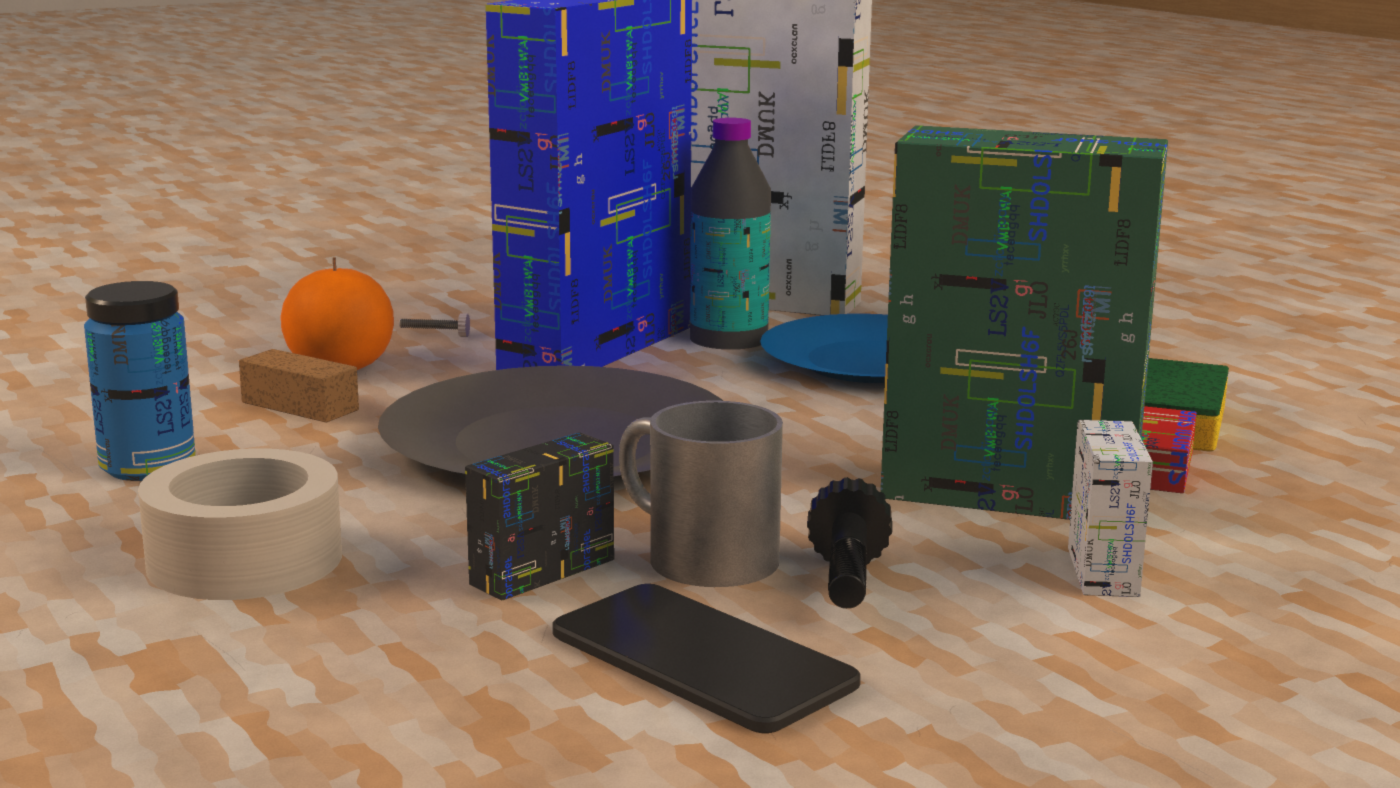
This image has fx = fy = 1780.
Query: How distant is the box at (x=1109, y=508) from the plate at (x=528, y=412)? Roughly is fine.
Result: Taking depth into account, the plate at (x=528, y=412) and the box at (x=1109, y=508) are 45 cm apart.
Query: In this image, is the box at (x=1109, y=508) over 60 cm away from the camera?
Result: yes
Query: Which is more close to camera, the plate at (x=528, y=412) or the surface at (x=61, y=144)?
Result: Between the surface at (x=61, y=144) and the plate at (x=528, y=412), the nearer to the camera turns out to be the plate at (x=528, y=412).
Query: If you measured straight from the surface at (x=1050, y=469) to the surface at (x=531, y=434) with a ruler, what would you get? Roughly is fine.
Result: Between the surface at (x=1050, y=469) and the surface at (x=531, y=434), the distance is 35 cm.
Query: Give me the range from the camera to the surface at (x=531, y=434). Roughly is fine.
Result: The depth of the surface at (x=531, y=434) is 121 cm.
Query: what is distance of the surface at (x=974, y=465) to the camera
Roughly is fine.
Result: The scene depth at the surface at (x=974, y=465) is 108 cm.
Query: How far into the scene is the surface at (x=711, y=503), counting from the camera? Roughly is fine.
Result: The picture puts the surface at (x=711, y=503) at a depth of 96 cm.
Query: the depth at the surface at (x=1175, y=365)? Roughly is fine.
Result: The range from the camera to the surface at (x=1175, y=365) is 128 cm.
